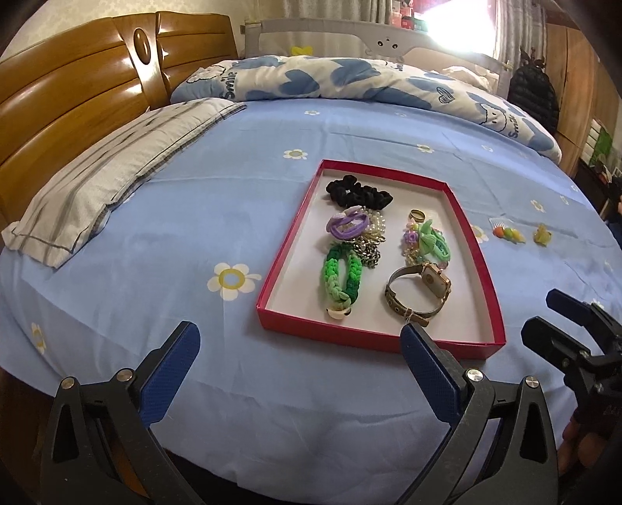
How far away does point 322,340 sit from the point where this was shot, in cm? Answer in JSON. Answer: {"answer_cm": 17.6}
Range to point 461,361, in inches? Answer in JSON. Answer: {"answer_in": 6.1}
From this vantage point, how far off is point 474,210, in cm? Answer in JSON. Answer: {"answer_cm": 31.9}
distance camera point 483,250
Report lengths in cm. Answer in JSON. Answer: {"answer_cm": 25.3}
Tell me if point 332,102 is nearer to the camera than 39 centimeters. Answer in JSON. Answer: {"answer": false}
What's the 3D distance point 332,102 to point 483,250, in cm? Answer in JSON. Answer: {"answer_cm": 73.2}
